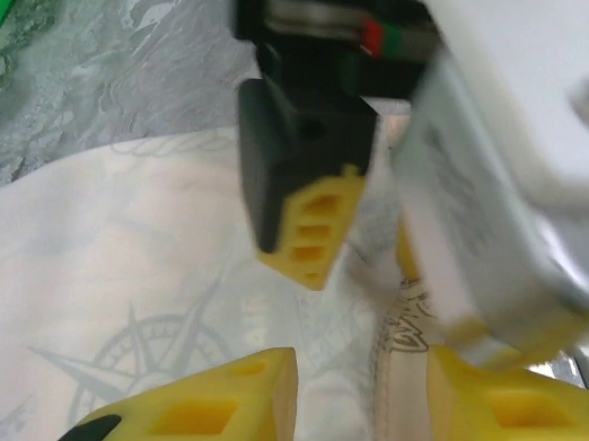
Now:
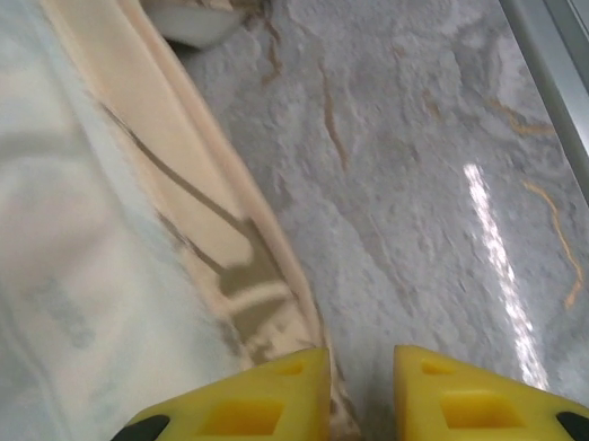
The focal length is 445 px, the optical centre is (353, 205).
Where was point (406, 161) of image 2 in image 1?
hidden
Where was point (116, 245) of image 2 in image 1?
hidden
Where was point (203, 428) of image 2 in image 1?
on the gripper
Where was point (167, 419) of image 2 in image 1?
on the gripper
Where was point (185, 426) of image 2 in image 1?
on the gripper
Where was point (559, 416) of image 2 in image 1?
on the gripper
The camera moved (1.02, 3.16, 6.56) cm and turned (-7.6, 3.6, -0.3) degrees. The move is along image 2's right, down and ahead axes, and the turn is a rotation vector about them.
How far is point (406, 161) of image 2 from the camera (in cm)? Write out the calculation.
Same point in image 1: hidden, so can't triangulate
Depth ≈ 12.8 cm
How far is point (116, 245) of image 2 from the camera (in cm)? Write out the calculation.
Same point in image 1: hidden, so can't triangulate
Depth ≈ 11.2 cm
